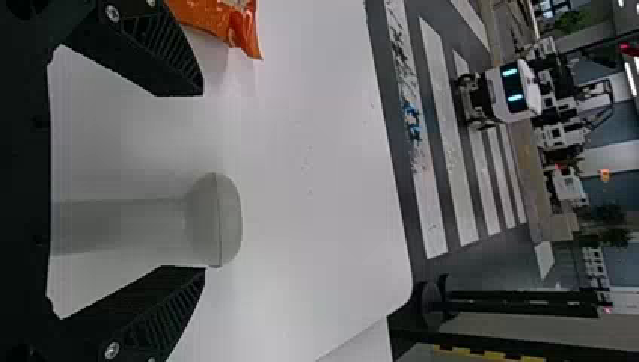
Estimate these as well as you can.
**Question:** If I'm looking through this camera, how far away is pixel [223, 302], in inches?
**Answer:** 11.0 in

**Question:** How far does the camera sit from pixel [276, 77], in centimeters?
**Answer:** 38.5 cm

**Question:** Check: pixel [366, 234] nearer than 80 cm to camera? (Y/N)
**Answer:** Y

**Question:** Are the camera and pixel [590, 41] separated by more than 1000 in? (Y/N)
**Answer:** N

